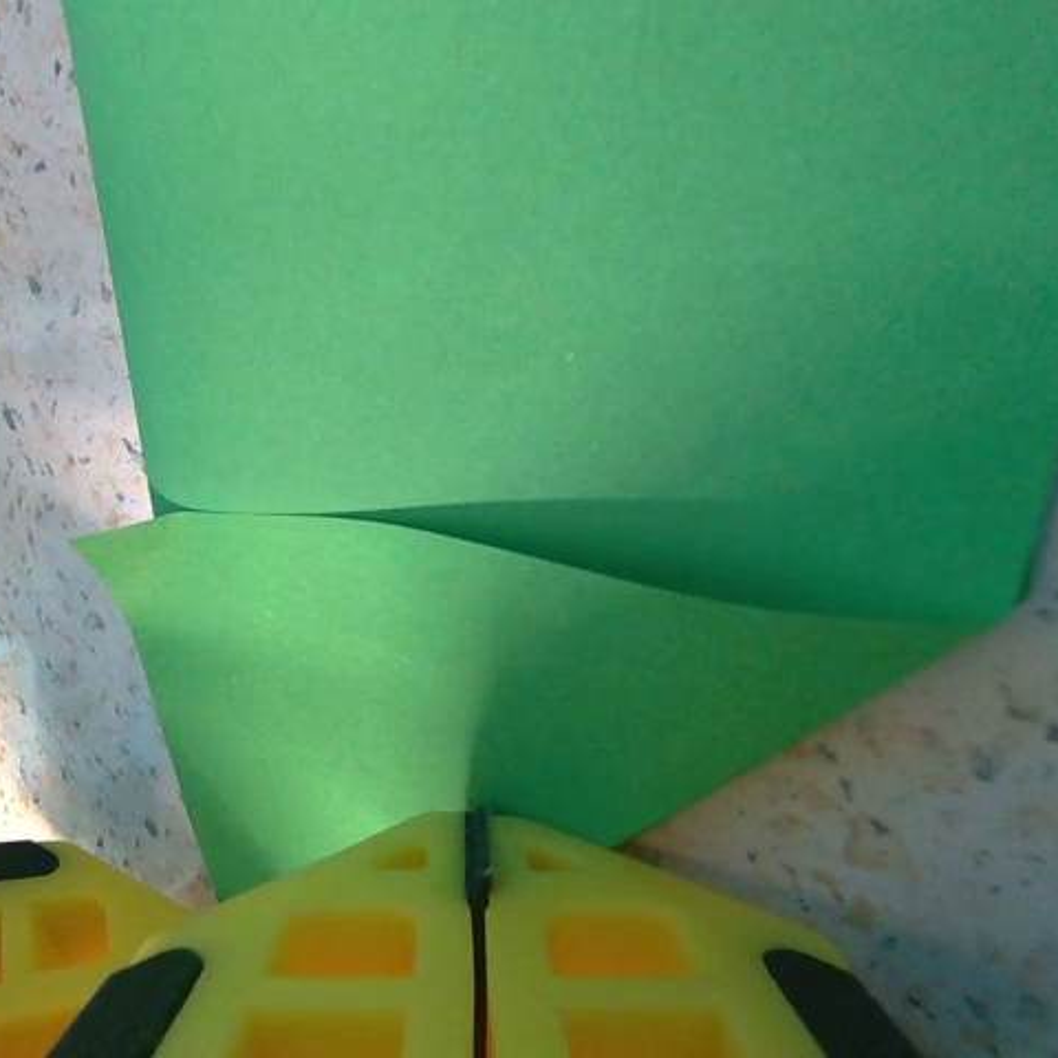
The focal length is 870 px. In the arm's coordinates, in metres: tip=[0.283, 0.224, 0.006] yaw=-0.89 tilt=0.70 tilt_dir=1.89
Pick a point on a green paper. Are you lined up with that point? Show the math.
Green paper: at (355, 677)
Spot straight below the gripper: (487, 853)
Error right in the image ≈ -0.017 m
Error up in the image ≈ 0.017 m
Image right, in the arm's axes = (cos(yaw), sin(yaw)) = (cos(-0.89), sin(-0.89)) = (0.629, -0.777)
Image up, in the arm's axes = (-sin(yaw), cos(yaw)) = (0.777, 0.629)
Move = error right × image right + error up × image up = -0.017 × (0.629, -0.777) + 0.017 × (0.777, 0.629) = (0.003, 0.024) m
Goal = tip + move = (0.283, 0.224) + (0.003, 0.024) = (0.286, 0.248) m
Distance to move = √(0.003² + 0.024²) = 0.024 m
Lined up (within 0.02 m)? 0.024 ≥ 0.02, so no
